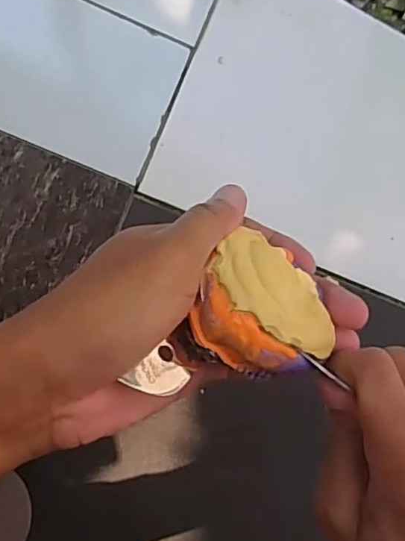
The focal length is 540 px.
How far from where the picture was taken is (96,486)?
1.697ft

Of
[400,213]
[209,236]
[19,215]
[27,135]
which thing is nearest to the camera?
[209,236]

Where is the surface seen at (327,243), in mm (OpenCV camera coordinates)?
(116, -27, 521)

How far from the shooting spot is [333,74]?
49.2 centimetres

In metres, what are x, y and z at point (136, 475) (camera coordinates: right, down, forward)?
(-0.064, 0.189, 0.520)

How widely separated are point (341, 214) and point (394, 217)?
0.158 feet

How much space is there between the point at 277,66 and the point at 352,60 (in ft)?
0.223

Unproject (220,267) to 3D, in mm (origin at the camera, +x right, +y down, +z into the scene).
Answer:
(7, -2, 218)

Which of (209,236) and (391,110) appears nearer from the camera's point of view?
(209,236)

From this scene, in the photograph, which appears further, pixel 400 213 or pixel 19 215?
pixel 400 213

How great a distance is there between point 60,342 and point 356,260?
0.391 metres

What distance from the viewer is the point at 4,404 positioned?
0.614 ft

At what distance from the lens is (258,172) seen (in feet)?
1.655

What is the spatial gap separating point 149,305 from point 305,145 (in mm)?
360

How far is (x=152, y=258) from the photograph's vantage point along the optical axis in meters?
0.196

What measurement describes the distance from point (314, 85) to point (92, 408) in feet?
1.287

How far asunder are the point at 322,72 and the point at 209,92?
0.106 meters

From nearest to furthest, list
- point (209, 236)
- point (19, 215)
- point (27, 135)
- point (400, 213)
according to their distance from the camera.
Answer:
point (209, 236) → point (19, 215) → point (400, 213) → point (27, 135)

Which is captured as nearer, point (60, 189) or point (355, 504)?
point (355, 504)

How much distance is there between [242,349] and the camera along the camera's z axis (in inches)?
8.28

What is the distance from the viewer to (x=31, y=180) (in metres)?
0.466

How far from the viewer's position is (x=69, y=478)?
1.650 feet

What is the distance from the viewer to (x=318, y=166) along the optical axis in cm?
51.0
